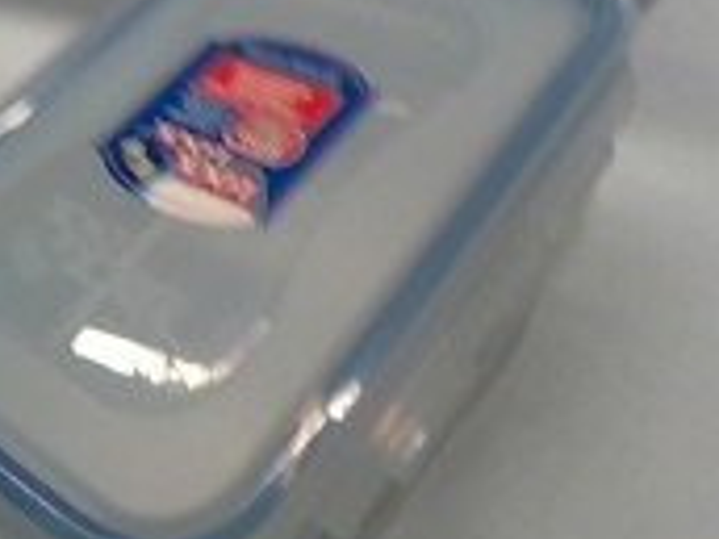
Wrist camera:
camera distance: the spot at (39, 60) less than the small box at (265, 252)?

No

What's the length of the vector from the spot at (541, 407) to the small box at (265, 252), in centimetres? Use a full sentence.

The actual distance between the spot at (541, 407) and the small box at (265, 252) is close to 6.2 centimetres.

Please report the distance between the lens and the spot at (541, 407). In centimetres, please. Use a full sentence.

The spot at (541, 407) appears at a camera distance of 16.2 centimetres.

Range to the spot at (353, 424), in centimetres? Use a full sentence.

The camera sees the spot at (353, 424) at a depth of 11.5 centimetres.

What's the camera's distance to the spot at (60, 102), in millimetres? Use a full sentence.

In camera coordinates, the spot at (60, 102) has a depth of 153 millimetres.

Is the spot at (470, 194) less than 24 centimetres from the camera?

Yes

